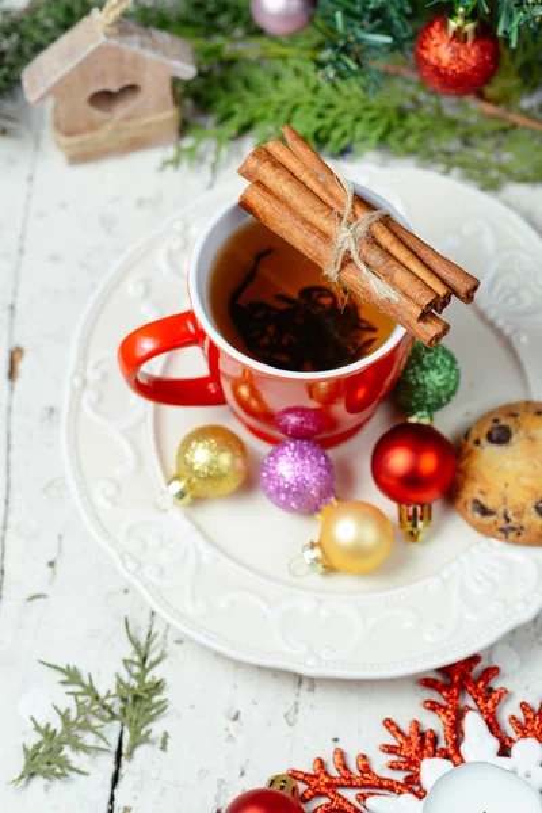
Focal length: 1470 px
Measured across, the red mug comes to 9.7 centimetres.
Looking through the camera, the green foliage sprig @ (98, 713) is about 58.6 centimetres away.
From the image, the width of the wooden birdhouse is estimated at 7.8 centimetres.
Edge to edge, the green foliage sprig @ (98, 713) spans 5.0 centimetres.
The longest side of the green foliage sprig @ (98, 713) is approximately 7.8 centimetres.
